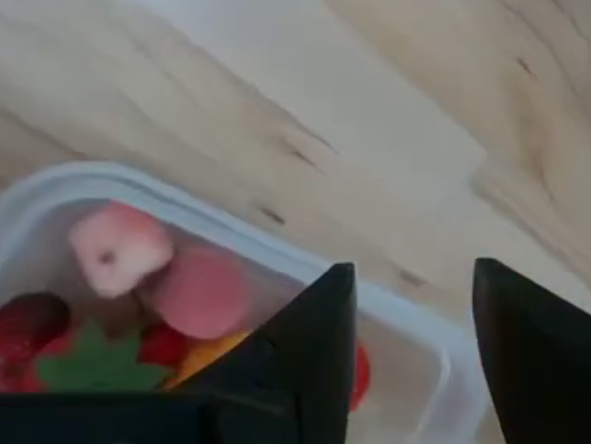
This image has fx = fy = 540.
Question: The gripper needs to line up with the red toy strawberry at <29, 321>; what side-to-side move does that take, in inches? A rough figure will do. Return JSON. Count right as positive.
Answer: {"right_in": -5}

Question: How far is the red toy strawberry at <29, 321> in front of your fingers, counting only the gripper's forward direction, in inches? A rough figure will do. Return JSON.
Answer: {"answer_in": 2}

